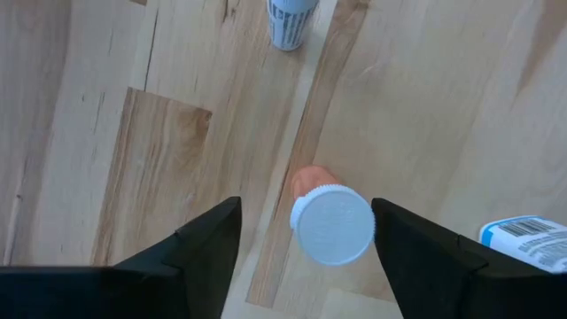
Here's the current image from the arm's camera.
Depth-wise, along the approach, the slim white bottle located at (290,22) lies in front of the fingers by 16 mm.
The left/right displacement of the white cap relative to the tool tip is 4 mm right.
Pointing the fingers straight at the slim white bottle located at (290,22) calls for a shift of 9 mm left and 67 mm up.
